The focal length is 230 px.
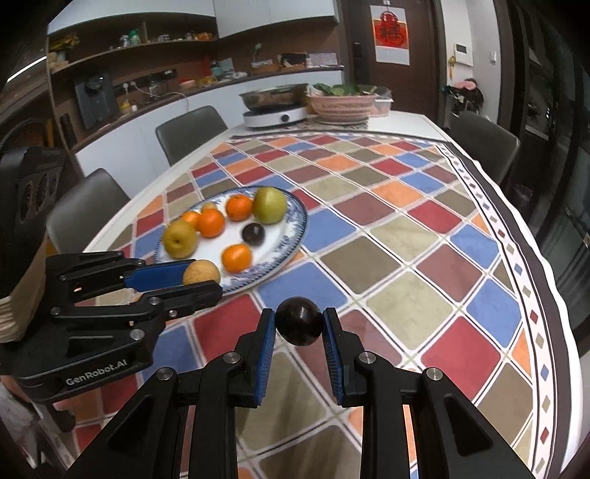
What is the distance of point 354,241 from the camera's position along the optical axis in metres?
0.26

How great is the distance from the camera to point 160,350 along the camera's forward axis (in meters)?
0.18

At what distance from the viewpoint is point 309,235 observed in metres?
0.28

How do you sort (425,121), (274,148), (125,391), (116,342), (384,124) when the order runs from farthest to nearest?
1. (425,121)
2. (384,124)
3. (274,148)
4. (125,391)
5. (116,342)

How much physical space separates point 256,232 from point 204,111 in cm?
96.2

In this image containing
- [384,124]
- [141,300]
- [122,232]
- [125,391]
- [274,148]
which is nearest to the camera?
[141,300]

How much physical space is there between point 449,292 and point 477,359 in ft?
0.25

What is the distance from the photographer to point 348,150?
1.563 ft

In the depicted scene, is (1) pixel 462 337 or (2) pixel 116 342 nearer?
(2) pixel 116 342

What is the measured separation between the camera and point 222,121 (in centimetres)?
92.8

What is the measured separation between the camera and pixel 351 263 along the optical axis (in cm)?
23.9

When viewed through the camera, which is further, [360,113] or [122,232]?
[360,113]

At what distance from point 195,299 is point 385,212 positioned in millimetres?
266

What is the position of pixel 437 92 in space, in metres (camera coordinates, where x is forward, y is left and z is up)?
(1.446, -1.319, 1.539)

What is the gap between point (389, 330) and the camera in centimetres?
17.9

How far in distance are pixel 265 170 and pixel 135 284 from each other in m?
0.37

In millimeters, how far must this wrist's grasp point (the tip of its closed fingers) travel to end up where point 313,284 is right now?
98

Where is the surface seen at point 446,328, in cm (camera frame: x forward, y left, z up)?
(16.9, -13.6, -6.9)

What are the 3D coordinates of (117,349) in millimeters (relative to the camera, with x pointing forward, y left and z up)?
(63, 72, -38)

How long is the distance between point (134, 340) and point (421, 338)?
0.670ft

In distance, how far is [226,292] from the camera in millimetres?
212

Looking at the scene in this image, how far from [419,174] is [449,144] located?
31.4 centimetres

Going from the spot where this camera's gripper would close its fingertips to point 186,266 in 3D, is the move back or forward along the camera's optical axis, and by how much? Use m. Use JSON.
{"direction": "forward", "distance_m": 0.023}

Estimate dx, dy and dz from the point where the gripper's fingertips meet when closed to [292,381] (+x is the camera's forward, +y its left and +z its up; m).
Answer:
(0.030, 0.005, -0.064)

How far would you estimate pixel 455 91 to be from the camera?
1.19 meters

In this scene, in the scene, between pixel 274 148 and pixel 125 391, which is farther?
pixel 274 148

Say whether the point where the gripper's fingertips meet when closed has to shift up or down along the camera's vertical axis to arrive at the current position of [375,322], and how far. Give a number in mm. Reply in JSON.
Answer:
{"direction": "down", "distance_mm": 24}
